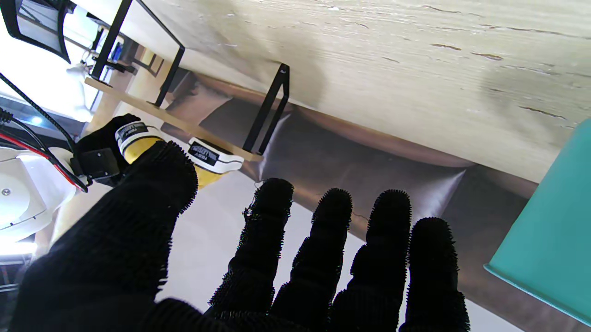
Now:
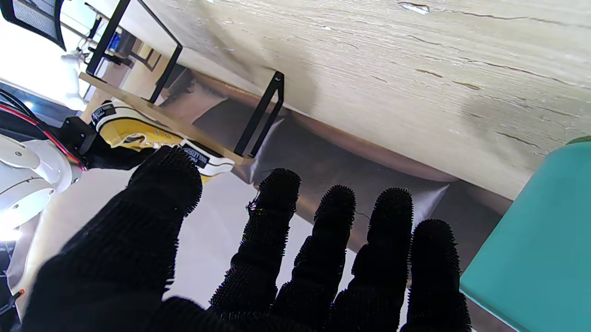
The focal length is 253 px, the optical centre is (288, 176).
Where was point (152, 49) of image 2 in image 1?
[155, 54]
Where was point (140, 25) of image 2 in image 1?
[141, 29]
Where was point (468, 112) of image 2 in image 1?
[488, 87]
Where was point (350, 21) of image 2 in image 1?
out of view
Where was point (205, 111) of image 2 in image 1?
[210, 112]
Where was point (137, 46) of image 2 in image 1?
[140, 53]
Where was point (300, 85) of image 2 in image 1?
[306, 76]
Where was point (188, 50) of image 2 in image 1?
[191, 51]
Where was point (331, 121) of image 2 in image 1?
[339, 112]
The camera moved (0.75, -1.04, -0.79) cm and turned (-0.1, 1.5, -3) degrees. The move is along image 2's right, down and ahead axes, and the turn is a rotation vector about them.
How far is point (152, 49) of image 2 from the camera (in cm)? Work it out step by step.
Same point in image 1: (155, 54)
Lens distortion: small
Without the rotation = (155, 54) rotated by (0.1, -1.5, 3) degrees = (153, 45)
Parallax in y = 45 - 49 = -4 px, too small to triangulate
Estimated depth: about 96.6 cm
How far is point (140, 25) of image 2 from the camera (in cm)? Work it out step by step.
Same point in image 1: (141, 29)
Lens distortion: small
Without the rotation = (141, 29) rotated by (0.1, -1.5, 3) degrees = (140, 18)
Parallax in y = 18 - 25 = -7 px, too small to triangulate
Estimated depth: about 66.0 cm
